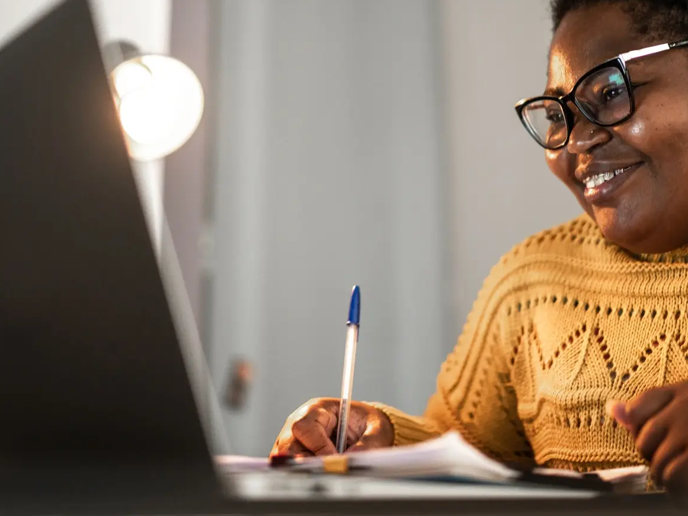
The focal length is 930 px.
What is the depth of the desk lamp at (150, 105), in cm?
171.6
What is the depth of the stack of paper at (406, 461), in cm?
47.6
